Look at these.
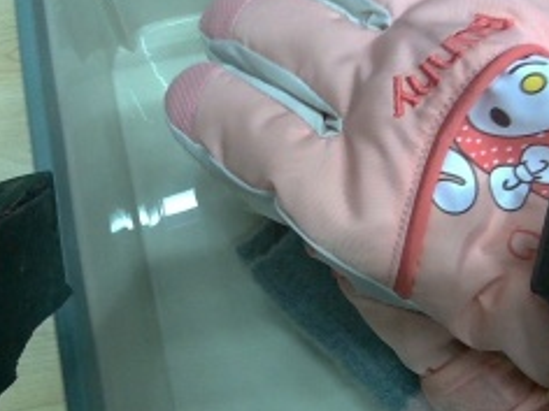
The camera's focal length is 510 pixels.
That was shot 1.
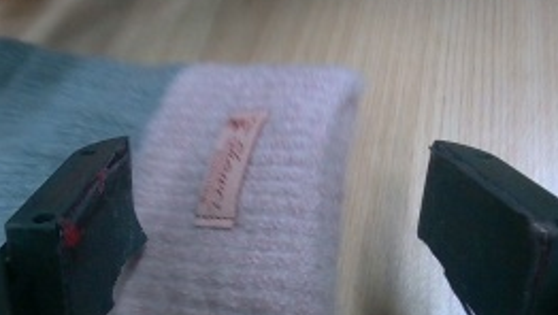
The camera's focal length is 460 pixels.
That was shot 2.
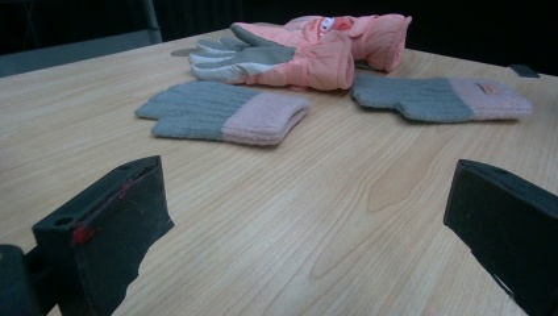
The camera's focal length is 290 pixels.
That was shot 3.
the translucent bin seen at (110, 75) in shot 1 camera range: 218 mm
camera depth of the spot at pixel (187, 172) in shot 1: 208 mm
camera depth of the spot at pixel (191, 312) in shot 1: 190 mm
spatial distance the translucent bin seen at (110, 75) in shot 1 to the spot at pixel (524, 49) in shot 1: 171 mm
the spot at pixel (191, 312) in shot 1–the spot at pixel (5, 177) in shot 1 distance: 98 mm
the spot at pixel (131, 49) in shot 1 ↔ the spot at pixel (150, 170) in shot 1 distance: 61 mm
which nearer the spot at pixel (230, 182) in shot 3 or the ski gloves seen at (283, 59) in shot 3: the spot at pixel (230, 182) in shot 3
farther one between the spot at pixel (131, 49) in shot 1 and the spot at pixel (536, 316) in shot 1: the spot at pixel (131, 49) in shot 1
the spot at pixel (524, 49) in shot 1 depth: 102 mm
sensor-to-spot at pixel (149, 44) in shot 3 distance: 1607 mm
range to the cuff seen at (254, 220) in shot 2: 106 mm
